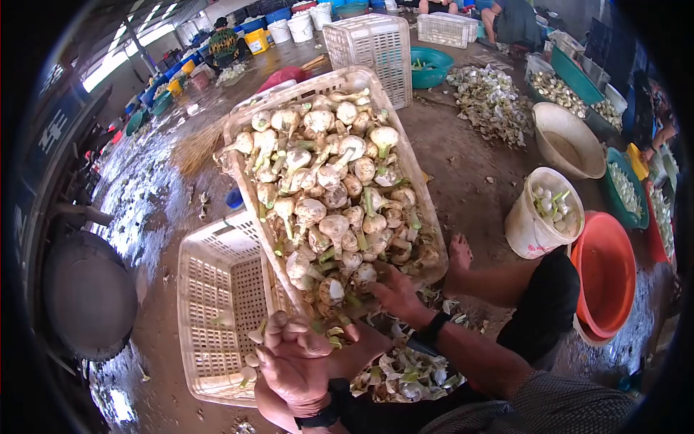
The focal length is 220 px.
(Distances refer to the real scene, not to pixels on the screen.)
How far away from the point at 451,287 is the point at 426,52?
5.274 feet

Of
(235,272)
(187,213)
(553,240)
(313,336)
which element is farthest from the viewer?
(187,213)

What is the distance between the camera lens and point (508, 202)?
2.555ft

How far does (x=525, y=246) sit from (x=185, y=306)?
1159mm

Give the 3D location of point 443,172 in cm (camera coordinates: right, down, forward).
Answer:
(38.6, -22.0, 87.7)

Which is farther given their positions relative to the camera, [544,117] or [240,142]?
[544,117]

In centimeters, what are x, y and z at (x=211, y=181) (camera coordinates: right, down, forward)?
(-88.3, -26.3, 115.6)

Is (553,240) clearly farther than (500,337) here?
Yes

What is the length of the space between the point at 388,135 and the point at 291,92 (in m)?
0.224

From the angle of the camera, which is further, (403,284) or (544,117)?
(544,117)

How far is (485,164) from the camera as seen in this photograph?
88.9cm

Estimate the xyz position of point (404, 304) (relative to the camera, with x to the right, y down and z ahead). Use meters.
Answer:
(0.091, 0.144, 0.372)

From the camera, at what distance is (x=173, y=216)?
1102 mm

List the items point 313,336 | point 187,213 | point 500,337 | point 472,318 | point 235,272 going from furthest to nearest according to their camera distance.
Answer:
1. point 187,213
2. point 235,272
3. point 472,318
4. point 500,337
5. point 313,336

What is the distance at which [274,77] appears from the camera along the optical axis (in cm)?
103.1

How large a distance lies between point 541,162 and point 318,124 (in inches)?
47.97

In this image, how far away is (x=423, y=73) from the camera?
1.061m

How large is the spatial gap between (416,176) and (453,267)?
355mm

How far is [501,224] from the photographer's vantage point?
2.458 ft

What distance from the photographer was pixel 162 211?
1150 millimetres

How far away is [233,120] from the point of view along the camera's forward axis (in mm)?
384

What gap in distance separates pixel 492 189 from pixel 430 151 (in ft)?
1.087

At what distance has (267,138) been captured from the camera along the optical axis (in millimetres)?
393
